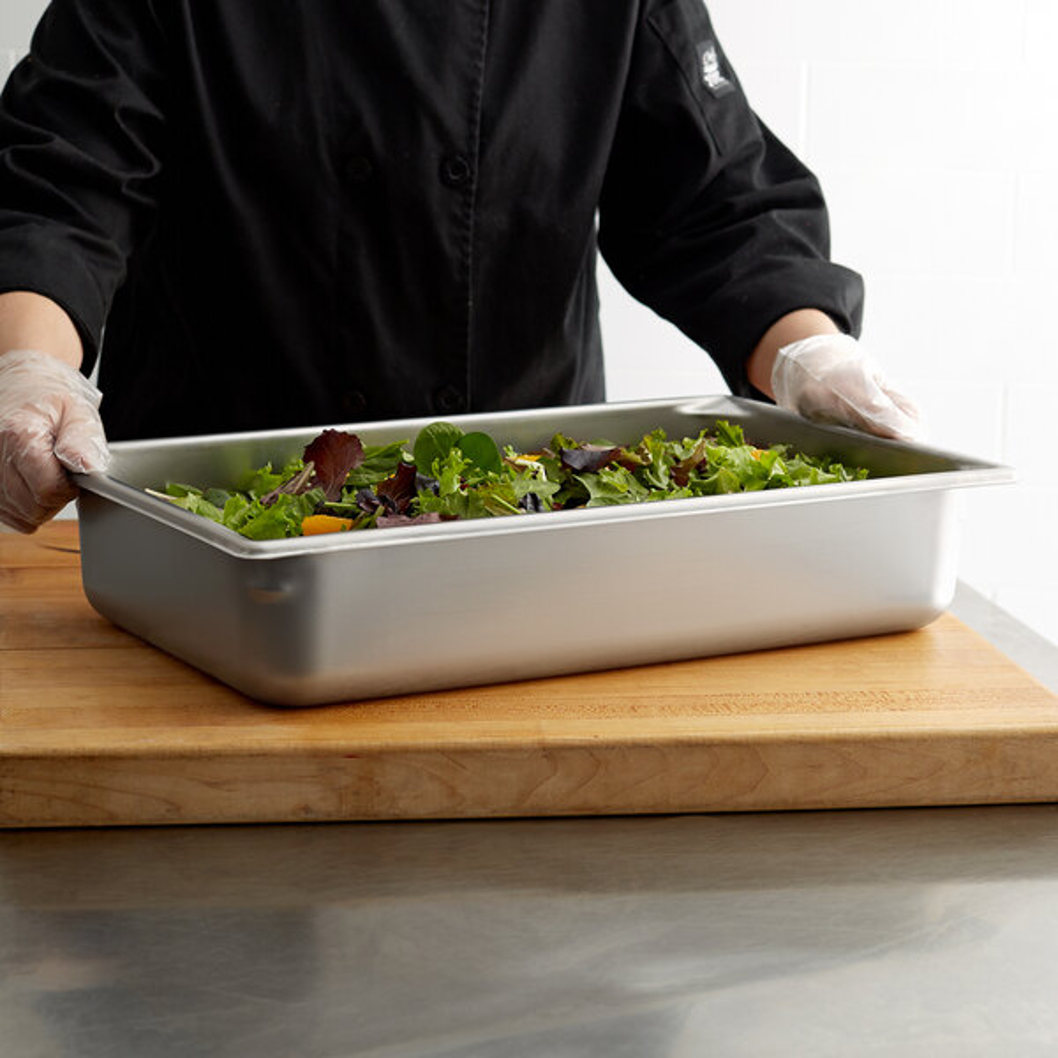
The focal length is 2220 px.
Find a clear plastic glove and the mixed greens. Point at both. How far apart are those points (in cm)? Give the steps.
Clear plastic glove: pixel (841, 388), depth ≈ 145.2 cm
Mixed greens: pixel (489, 480), depth ≈ 131.8 cm
Gap in the image plane ≈ 23.7 cm
Depth gap = 145.2 − 131.8 = 13.4 cm
Total distance = √(gap in the image plane² + depth gap²) = √(23.7² + 13.4²) = 27.2 cm
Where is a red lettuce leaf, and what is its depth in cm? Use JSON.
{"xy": [334, 461], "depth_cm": 134.4}
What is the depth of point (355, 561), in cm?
113.3
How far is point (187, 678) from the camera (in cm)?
121.5
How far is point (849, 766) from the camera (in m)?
1.143
